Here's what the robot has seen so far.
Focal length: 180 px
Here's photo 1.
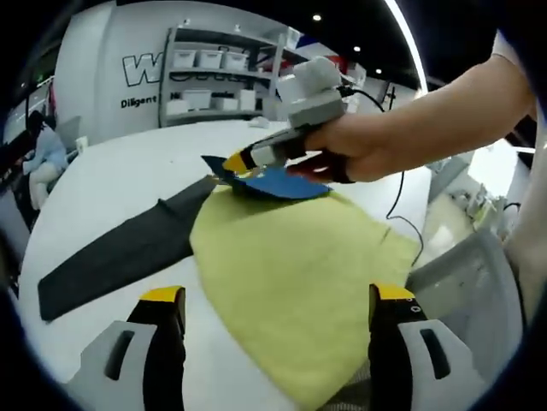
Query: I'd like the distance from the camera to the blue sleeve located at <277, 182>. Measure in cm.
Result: 42.1
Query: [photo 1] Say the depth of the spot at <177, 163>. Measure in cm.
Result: 44.5
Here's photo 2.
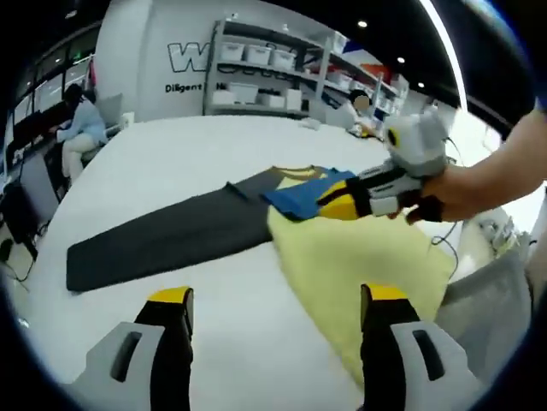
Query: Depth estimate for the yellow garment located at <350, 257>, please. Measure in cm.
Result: 24.2
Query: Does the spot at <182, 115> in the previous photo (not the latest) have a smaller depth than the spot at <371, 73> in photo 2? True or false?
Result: True.
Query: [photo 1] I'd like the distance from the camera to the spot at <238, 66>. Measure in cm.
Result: 175.3
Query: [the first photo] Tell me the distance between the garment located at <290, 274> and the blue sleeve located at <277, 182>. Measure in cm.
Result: 24.3
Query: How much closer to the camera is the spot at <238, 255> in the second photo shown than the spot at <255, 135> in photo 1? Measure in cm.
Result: 60.4
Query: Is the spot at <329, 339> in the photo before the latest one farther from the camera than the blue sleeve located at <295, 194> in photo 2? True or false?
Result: False.
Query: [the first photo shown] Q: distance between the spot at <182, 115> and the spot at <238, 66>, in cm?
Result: 92.9
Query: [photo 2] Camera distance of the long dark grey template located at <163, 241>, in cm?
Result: 20.0
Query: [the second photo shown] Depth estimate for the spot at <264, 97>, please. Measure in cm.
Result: 222.4
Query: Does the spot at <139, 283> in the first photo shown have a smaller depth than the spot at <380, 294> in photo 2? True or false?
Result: False.
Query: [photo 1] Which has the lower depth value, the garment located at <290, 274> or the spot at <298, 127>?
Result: spot at <298, 127>
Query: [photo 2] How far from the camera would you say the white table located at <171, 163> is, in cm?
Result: 37.3
